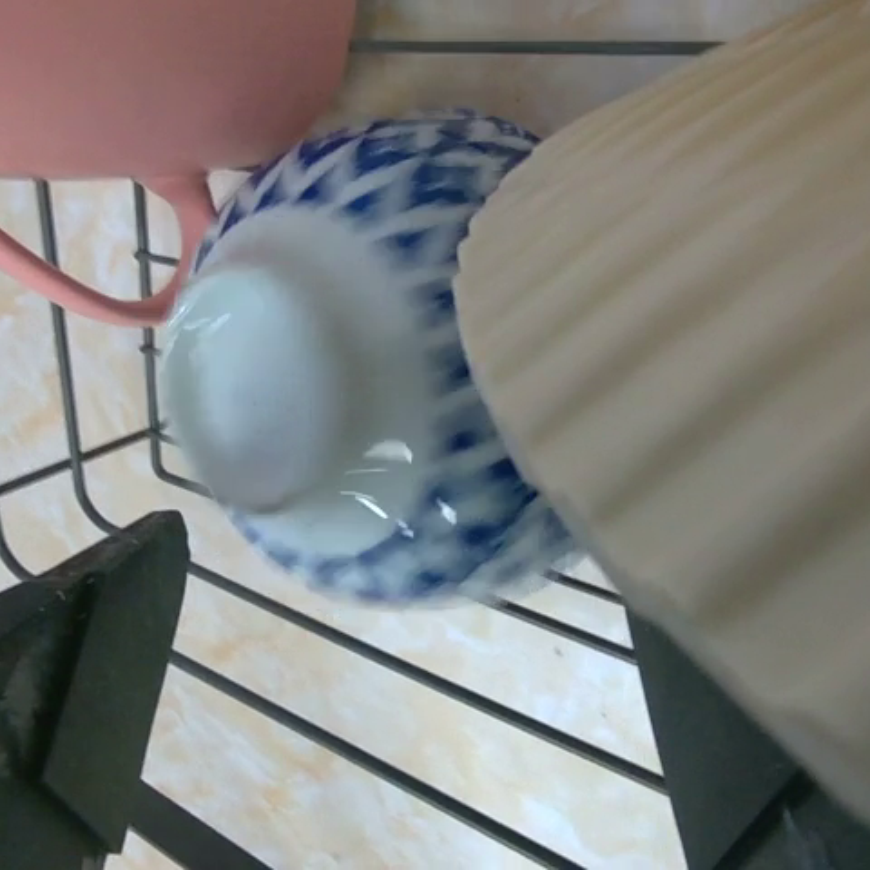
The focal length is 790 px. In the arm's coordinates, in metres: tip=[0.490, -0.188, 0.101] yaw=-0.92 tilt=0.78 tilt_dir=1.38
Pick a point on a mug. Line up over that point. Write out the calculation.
Mug: pixel (156, 91)
Spot straight below the gripper: (397, 536)
Error right in the picture ≈ -0.057 m
Error up in the picture ≈ 0.081 m
Picture right, in the arm's axes = (cos(yaw), sin(yaw)) = (cos(-0.92), sin(-0.92)) = (0.606, -0.796)
Picture up, in the arm's axes = (-sin(yaw), cos(yaw)) = (0.796, 0.606)
Move = error right · picture right + error up · picture up = -0.057 · (0.606, -0.796) + 0.081 · (0.796, 0.606) = (0.030, 0.094) m
New position = tip + move = (0.490, -0.188) + (0.030, 0.094) = (0.520, -0.094) m
Distance to move = √(0.030² + 0.094²) = 0.099 m
Lined up to begin with (within 0.02 m)? 0.099 ≥ 0.02, so no
